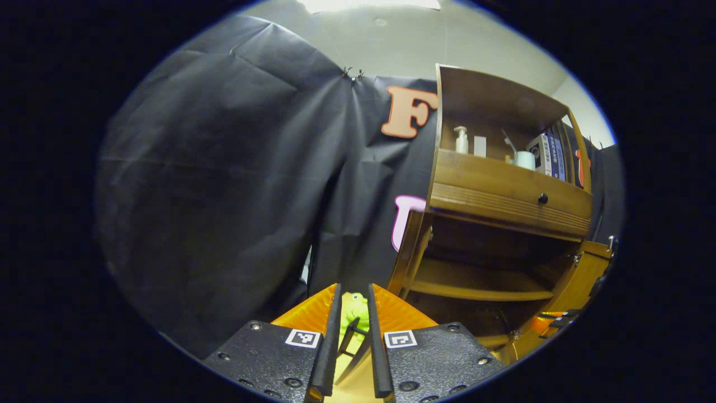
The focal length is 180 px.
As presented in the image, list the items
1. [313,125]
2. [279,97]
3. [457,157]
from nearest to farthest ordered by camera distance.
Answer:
[457,157] → [279,97] → [313,125]

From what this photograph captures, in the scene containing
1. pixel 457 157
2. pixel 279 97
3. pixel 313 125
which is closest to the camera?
pixel 457 157

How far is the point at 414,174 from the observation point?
0.754 m

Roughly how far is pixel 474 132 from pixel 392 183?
1.434 ft

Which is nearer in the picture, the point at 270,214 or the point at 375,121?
the point at 270,214

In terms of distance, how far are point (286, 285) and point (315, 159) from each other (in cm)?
62.3

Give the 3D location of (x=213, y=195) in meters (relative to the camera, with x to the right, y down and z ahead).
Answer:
(-0.389, -0.020, 0.370)

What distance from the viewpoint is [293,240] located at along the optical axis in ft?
2.095

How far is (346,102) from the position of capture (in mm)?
720

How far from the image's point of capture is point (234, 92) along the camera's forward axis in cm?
32.9

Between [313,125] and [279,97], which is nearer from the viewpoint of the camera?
[279,97]

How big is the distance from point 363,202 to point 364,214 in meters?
0.059

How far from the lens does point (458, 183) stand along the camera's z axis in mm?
326

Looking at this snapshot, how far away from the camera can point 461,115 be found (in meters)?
0.535

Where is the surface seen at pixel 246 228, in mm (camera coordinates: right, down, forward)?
(-344, 93, 479)

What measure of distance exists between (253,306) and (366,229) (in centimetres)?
59.7

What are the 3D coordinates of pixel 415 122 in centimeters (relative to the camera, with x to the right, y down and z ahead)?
(27.6, -42.8, 74.3)

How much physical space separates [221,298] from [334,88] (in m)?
1.085

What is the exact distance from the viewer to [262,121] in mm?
463

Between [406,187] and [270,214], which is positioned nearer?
[270,214]

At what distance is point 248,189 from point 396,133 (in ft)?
2.247

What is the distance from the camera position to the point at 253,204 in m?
0.495

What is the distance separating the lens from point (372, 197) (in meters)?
0.742
